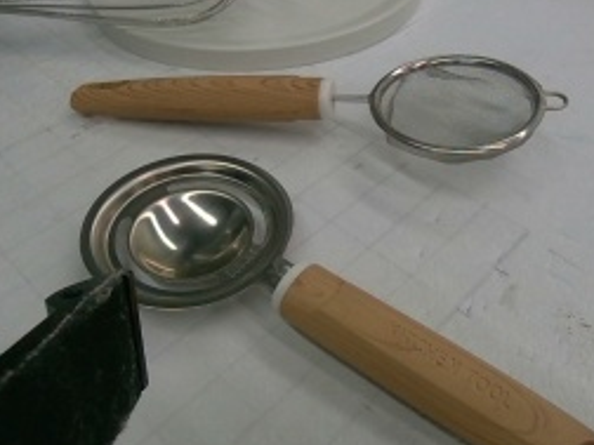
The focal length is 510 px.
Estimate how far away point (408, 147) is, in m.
0.19
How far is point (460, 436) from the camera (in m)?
0.14
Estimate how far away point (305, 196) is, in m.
0.20
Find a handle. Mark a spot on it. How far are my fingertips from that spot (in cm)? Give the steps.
Where the fingertips would meet: pixel (370, 306), depth ≈ 11.2 cm
Handle: pixel (482, 403), depth ≈ 13.0 cm
Forward = object depth - fingertip depth = 13.0 - 11.2 = 1.8 cm
Right of the fingertips ≈ 3.0 cm
Down from the fingertips ≈ 2.6 cm
Straight-line distance = sqrt(forward^2 + right^2 + down^2) = sqrt(1.8^2 + 3.0^2 + 2.6^2) = 4.4 cm
